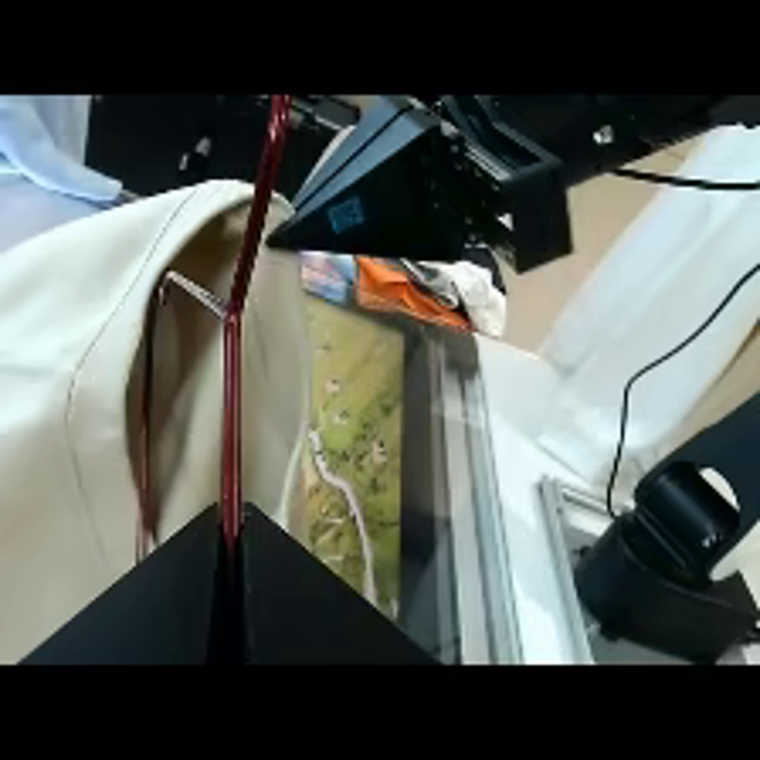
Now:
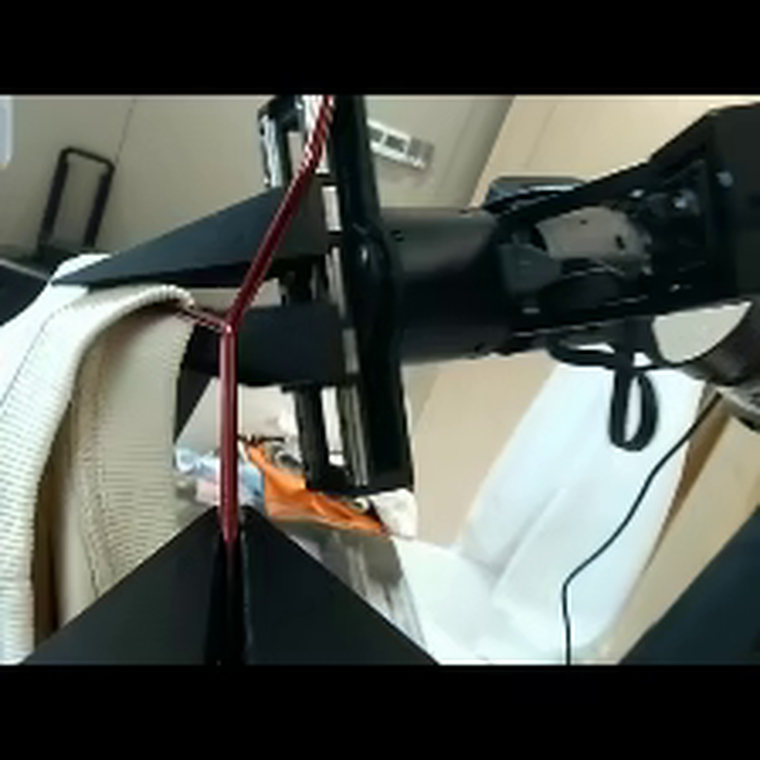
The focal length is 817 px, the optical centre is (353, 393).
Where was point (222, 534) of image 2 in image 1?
on the gripper
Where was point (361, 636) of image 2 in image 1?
on the gripper
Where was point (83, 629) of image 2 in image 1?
on the gripper
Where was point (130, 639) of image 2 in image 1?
on the gripper
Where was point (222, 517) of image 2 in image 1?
on the gripper
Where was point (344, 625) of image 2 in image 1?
on the gripper
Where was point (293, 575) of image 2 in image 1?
on the gripper
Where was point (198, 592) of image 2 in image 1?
on the gripper
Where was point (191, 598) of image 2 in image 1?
on the gripper
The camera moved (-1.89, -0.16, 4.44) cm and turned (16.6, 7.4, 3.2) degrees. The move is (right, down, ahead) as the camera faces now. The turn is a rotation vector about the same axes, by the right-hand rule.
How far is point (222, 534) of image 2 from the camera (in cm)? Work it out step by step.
In image 1: it moves with the camera, so can't triangulate
Depth by eye ≈ 14.3 cm
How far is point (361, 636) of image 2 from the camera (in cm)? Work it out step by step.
In image 1: it moves with the camera, so can't triangulate
Depth by eye ≈ 10.5 cm
